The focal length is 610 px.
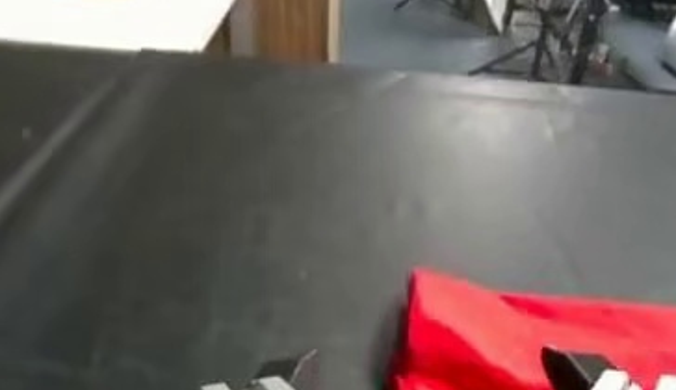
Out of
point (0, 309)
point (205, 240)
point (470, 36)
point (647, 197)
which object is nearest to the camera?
point (0, 309)

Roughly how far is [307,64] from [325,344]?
34.2 centimetres

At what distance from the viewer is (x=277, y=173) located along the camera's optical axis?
0.423 metres

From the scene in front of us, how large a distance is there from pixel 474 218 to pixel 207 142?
0.655ft

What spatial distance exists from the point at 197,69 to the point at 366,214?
24.9 centimetres

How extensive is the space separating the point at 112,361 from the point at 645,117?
0.471 m

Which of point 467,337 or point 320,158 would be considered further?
point 320,158

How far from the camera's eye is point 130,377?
278mm

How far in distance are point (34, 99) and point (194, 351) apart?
297mm

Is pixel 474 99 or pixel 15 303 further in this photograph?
pixel 474 99

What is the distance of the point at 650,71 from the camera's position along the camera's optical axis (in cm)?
278.8

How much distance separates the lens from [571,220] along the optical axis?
1.294 ft

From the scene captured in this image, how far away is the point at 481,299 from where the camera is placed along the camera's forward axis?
299 mm

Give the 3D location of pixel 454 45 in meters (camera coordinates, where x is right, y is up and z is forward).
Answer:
(0.561, 0.711, 2.897)

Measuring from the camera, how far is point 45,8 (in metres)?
0.666

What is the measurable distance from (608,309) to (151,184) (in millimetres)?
286

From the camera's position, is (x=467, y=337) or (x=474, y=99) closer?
(x=467, y=337)

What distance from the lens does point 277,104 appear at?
1.665ft

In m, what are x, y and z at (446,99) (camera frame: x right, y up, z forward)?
(0.097, 0.084, 0.534)

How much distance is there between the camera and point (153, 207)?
0.386 meters

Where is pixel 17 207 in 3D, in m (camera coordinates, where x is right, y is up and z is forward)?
(-0.186, -0.008, 0.380)

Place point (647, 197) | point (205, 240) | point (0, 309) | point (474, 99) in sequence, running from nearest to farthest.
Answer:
1. point (0, 309)
2. point (205, 240)
3. point (647, 197)
4. point (474, 99)

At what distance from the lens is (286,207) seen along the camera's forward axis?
392mm
